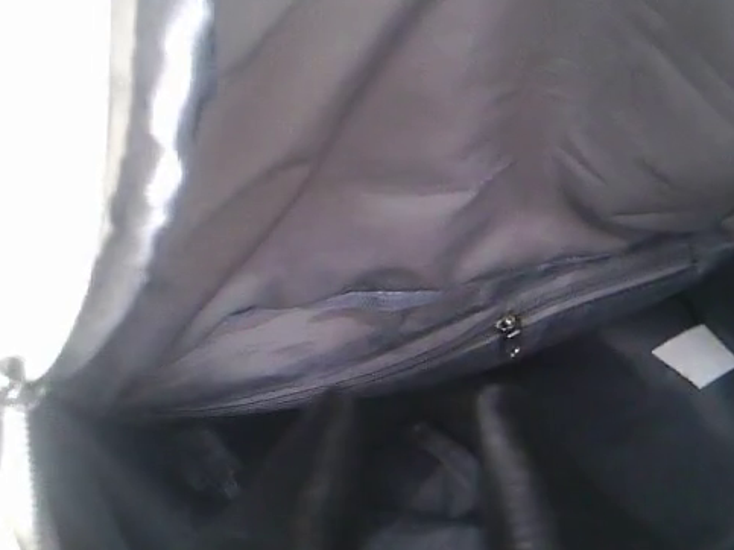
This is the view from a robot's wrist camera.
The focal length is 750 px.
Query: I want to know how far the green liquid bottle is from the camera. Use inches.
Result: Not visible.
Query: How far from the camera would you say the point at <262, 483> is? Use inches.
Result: 3.5 inches.
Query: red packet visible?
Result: No.
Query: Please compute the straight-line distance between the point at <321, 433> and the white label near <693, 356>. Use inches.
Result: 11.4 inches.
